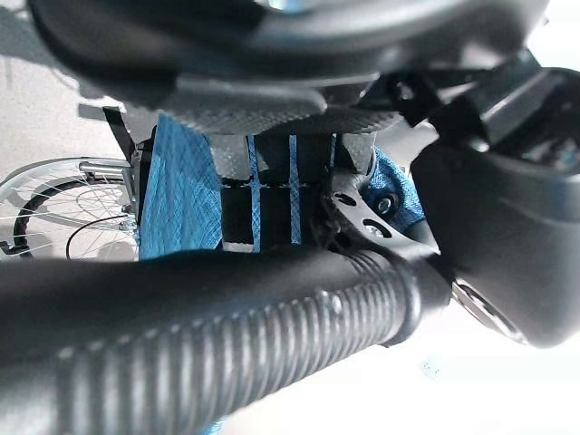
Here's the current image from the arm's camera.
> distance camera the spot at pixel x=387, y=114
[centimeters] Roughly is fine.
7 centimeters
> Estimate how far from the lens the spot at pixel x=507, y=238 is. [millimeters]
66 millimeters
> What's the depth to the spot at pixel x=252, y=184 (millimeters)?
118 millimeters
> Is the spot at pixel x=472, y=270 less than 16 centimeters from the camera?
Yep
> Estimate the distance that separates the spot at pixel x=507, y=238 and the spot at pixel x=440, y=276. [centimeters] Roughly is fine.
2 centimeters
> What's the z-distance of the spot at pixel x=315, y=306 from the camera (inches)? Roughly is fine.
2 inches
